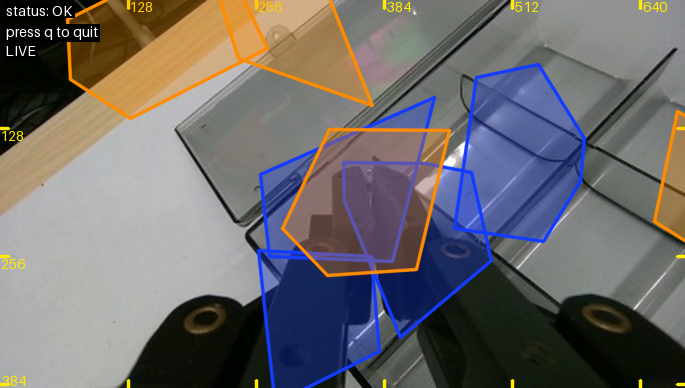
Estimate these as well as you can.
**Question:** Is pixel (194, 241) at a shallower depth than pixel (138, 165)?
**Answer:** Yes.

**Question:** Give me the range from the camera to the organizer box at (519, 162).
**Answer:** The camera is 16.5 cm from the organizer box at (519, 162).

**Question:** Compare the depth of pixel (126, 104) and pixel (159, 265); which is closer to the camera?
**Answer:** That would be pixel (159, 265).

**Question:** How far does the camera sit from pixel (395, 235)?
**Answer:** It's roughly 8.4 cm from the lens.

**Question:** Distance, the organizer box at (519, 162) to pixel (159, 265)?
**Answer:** 19.0 cm

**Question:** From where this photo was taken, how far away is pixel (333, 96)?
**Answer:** Looks like 21.1 cm.

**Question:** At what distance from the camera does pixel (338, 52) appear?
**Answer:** 22.8 cm or so.

